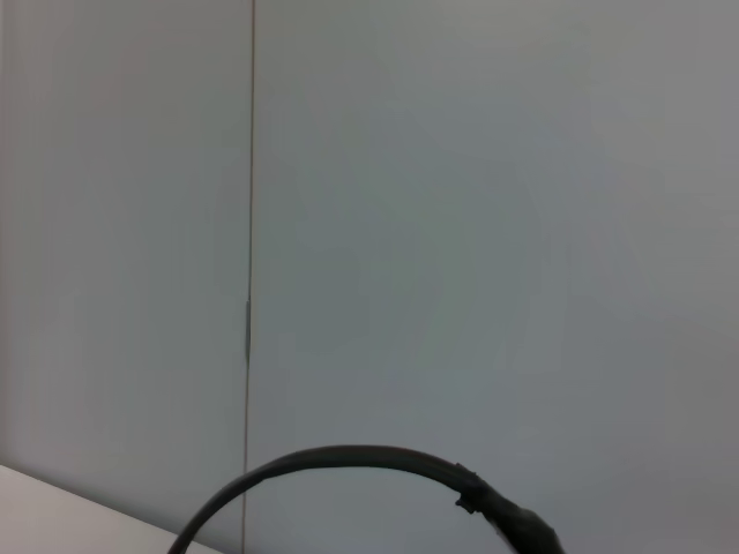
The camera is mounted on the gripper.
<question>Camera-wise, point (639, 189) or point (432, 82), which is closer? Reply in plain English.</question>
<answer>Of point (639, 189) and point (432, 82), nearest the camera position is point (639, 189).</answer>
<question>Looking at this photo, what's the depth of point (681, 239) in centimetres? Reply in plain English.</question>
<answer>The camera is separated from point (681, 239) by 35.8 cm.</answer>
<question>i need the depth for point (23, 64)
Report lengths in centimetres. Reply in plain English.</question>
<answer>The depth at point (23, 64) is 69.7 cm.</answer>
